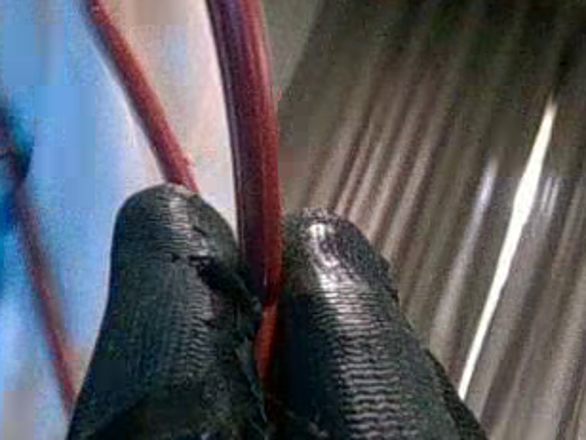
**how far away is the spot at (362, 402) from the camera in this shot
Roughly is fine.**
I'd estimate 7 centimetres.

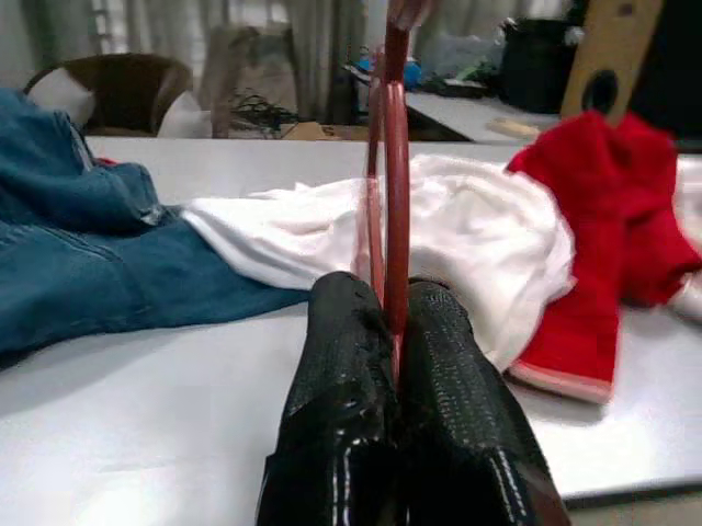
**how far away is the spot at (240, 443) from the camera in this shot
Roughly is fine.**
I'd estimate 22 centimetres.

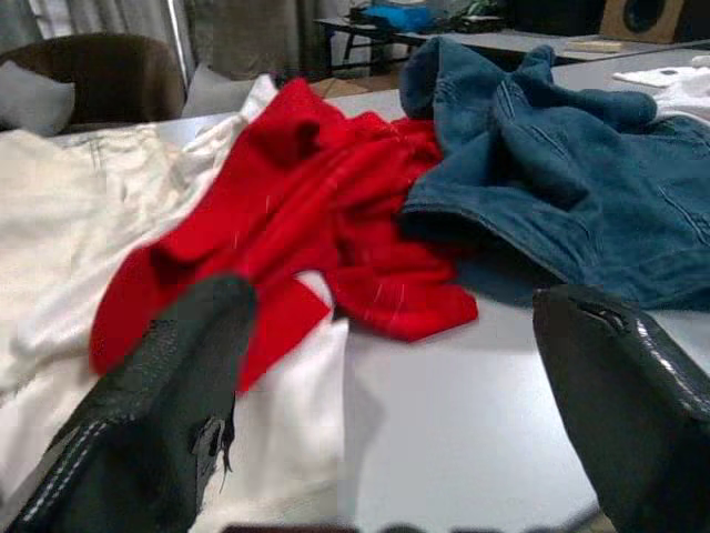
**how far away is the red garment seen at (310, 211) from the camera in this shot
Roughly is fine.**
I'd estimate 23 centimetres.

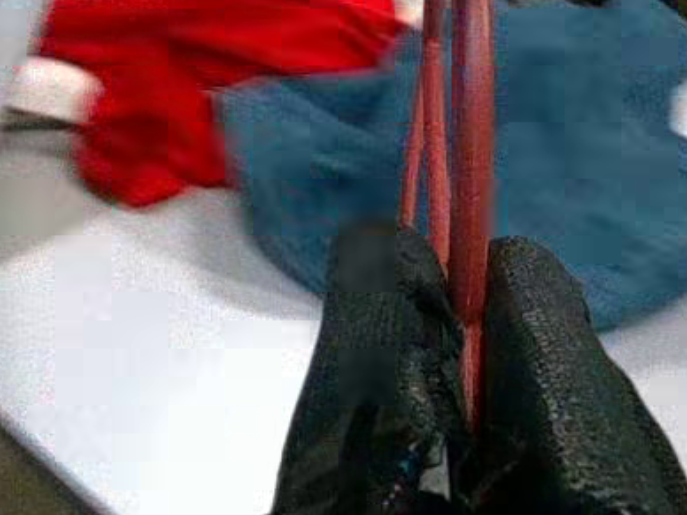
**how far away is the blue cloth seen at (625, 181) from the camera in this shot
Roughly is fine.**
I'd estimate 36 centimetres.

